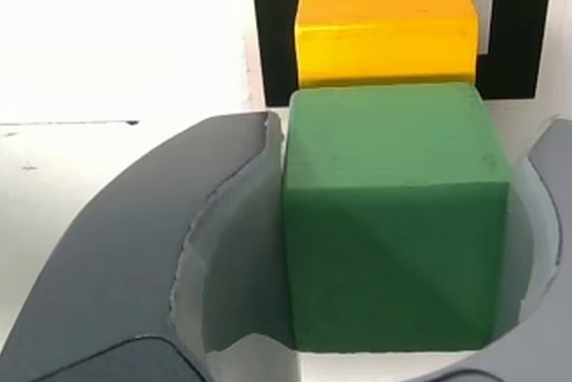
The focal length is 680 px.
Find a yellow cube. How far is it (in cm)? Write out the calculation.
Position in the image: (375, 23)
Endpoints: (296, 26), (476, 19)
Size in pixels = √((476 - 296)² + (26 - 19)²) = 180 px
Real size ≈ 3.7 cm
Depth = focal length × real size / size in pixels = 680 × 3.7 / 180 = 14.0 cm
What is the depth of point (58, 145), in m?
0.271
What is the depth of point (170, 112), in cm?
25.8
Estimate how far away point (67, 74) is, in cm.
25.2
